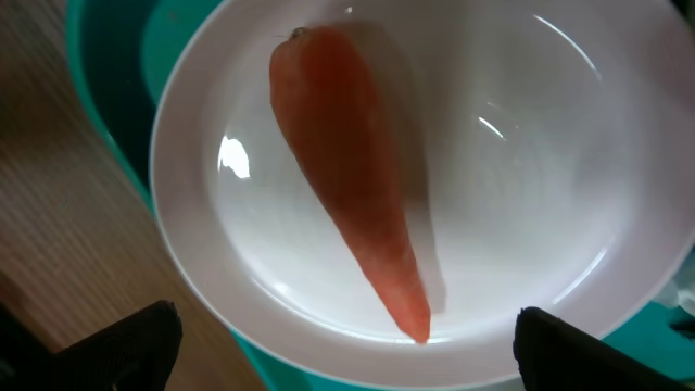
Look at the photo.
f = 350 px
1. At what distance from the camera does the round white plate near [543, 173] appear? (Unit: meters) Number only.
0.130
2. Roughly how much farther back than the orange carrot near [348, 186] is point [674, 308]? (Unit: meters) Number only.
0.044
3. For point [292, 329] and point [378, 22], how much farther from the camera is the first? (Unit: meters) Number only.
0.058
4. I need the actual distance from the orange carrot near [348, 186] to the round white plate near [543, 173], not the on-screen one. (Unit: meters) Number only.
0.074
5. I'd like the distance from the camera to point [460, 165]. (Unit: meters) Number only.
0.134
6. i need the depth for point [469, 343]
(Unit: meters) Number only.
0.169
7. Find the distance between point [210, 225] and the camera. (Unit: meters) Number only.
0.148
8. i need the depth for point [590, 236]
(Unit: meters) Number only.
0.134
